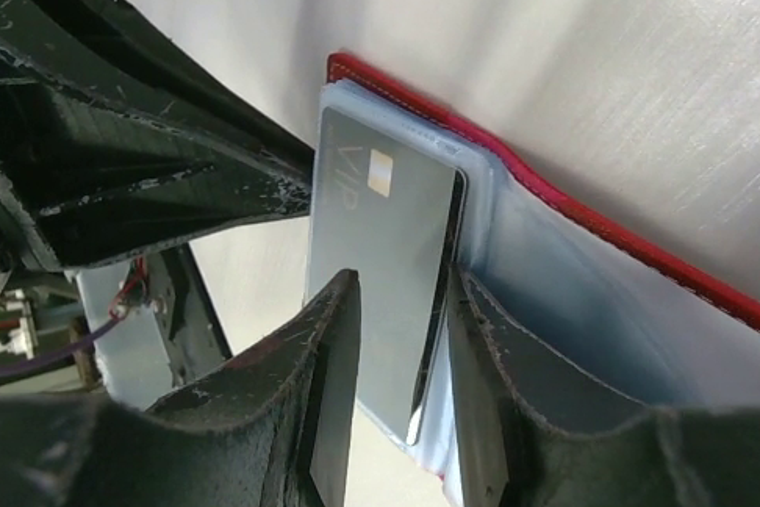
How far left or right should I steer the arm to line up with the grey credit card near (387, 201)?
0.5 cm left
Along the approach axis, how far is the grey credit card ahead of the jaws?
2.3 cm
